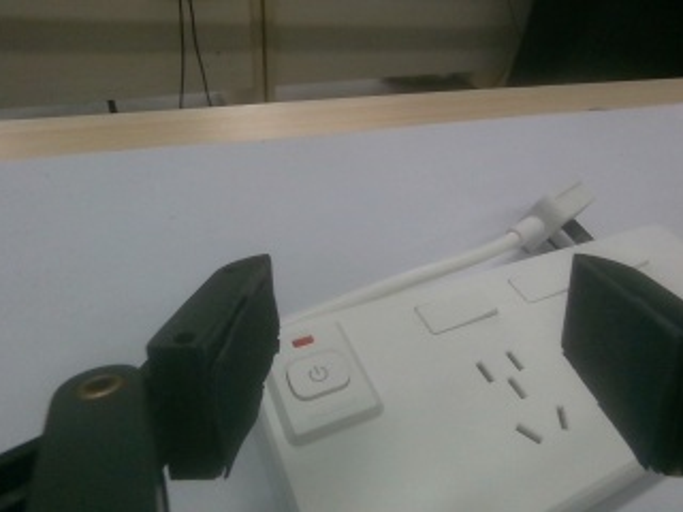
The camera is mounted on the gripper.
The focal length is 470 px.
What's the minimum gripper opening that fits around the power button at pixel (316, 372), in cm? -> 1.8 cm
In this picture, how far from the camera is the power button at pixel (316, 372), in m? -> 0.143 m
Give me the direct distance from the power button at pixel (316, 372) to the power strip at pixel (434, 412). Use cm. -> 3.8 cm
